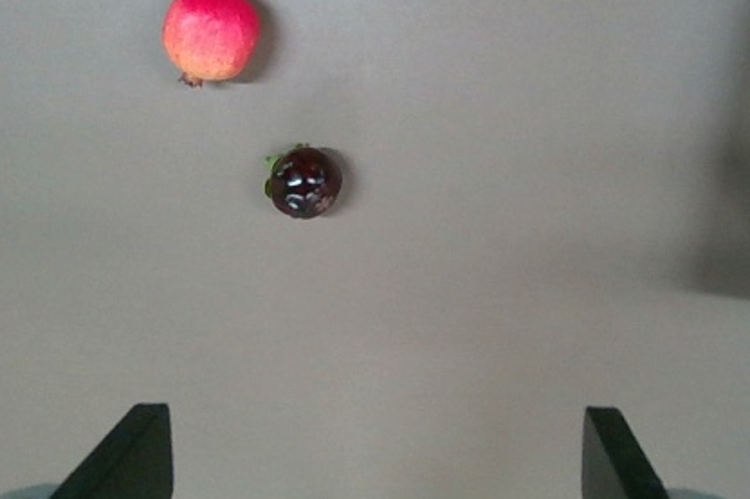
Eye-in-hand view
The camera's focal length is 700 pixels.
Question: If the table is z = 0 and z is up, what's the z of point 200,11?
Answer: 6.4 cm

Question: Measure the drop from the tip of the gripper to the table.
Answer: 44.8 cm

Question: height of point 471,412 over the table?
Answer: 0.0 cm

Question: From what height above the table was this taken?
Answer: 59.6 cm

